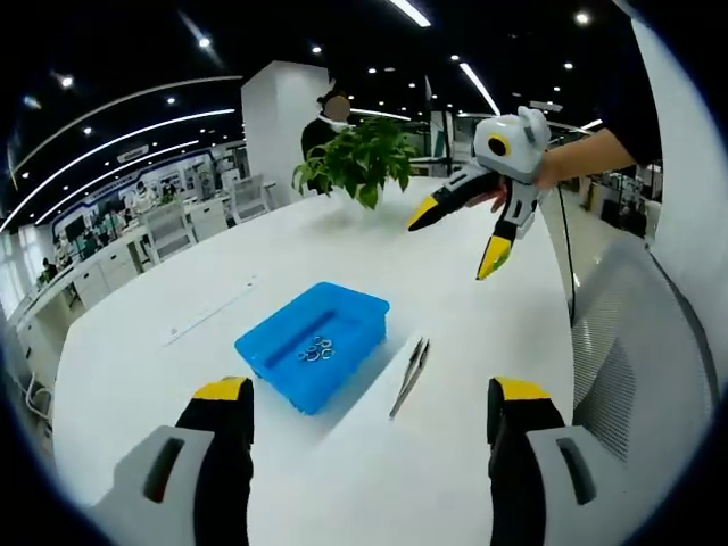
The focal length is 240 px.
Please tell me the depth of the point at [511, 207] as seen from the camera.
a: 41.9 centimetres
b: 6.0 centimetres
c: 21.9 centimetres
d: 11.4 centimetres
c
I'm wondering how far the point at [230, 222] is from the point at [306, 378].
a: 136.4 centimetres
b: 291.1 centimetres
b
Check whether the point at [482, 83] lies at a greater depth than the point at [230, 222].
a: No
b: Yes
b
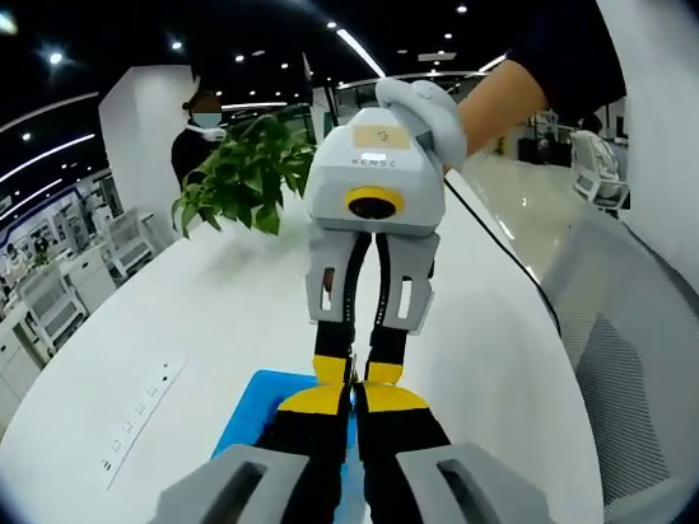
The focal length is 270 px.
Please tell me the depth of the point at [513, 235] as seen from the camera.
a: 852.2 centimetres
b: 218.7 centimetres
c: 431.7 centimetres
b
I'm wondering how far the point at [555, 118] is from the point at [161, 85].
a: 643.2 centimetres
b: 1295.6 centimetres
c: 5257.9 centimetres
d: 2610.0 centimetres
a
Check whether the point at [266, 284] lies at a greater depth than the point at [269, 391].
a: Yes
b: No
a
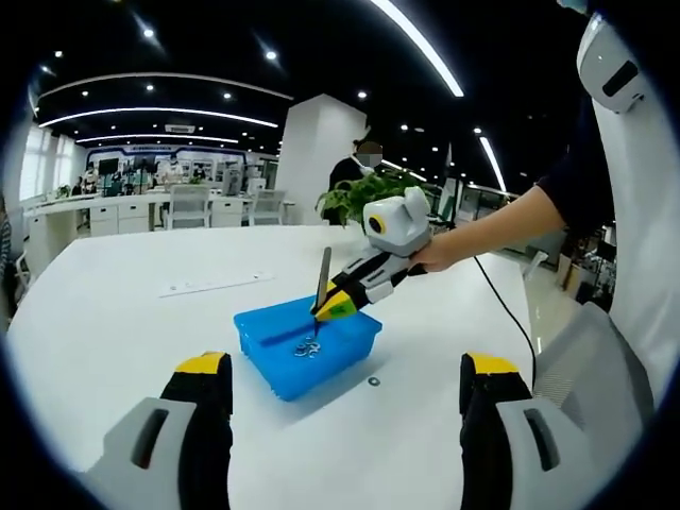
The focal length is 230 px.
Please tell me the depth of the point at [327, 285] as seen from the camera.
a: 58.1 centimetres
b: 116.6 centimetres
c: 28.9 centimetres
d: 14.4 centimetres
c
I'm wondering how far the point at [238, 180] is from the point at [181, 330].
a: 171.2 centimetres
b: 86.5 centimetres
c: 338.6 centimetres
d: 43.7 centimetres
c
Check whether the point at [469, 122] lies at a greater depth than the point at [340, 415].
a: Yes
b: No
a
